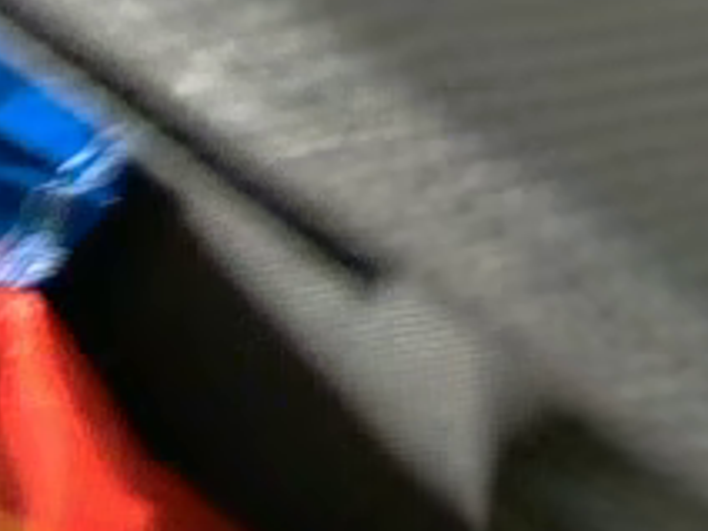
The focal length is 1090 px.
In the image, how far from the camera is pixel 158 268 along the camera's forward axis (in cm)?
10.7

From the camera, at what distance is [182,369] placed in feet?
0.354

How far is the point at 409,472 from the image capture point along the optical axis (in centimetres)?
10.7

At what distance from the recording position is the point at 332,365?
107 mm

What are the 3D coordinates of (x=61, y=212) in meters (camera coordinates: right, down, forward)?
(-0.026, -0.005, 0.098)

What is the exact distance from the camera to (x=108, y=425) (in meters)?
0.095

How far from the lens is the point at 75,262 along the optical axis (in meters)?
0.107

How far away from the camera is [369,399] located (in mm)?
107

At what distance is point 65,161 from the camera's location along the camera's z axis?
0.096m

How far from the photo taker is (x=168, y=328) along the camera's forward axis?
10.8cm
